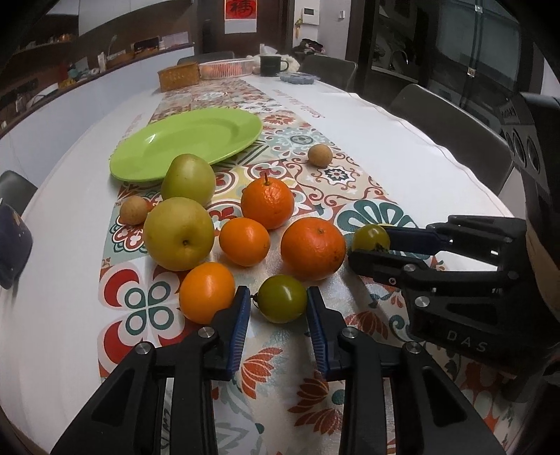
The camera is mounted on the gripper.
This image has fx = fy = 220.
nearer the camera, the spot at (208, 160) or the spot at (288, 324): the spot at (288, 324)
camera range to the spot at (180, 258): 12 cm
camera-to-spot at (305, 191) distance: 20 cm
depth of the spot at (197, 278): 11 cm
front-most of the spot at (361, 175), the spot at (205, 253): the spot at (205, 253)
